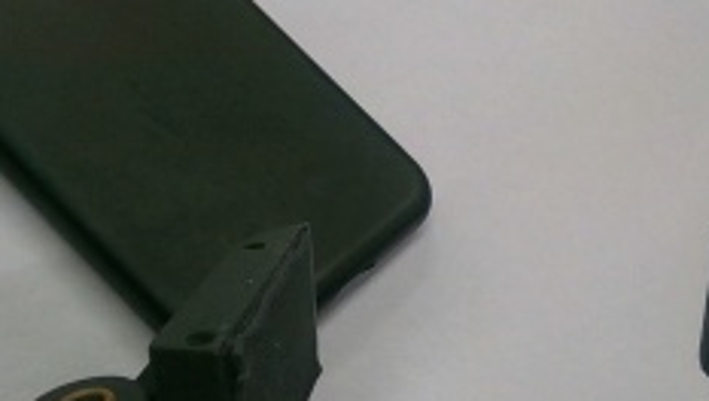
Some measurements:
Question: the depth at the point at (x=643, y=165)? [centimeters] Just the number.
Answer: 22.2

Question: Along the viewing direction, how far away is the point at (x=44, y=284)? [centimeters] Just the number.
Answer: 14.2

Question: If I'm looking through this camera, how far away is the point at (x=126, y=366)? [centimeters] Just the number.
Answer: 13.8

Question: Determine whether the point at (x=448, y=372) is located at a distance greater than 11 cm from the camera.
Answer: yes

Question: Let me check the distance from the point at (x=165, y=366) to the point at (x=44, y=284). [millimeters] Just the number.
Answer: 83

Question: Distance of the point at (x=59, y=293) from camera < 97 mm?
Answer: no

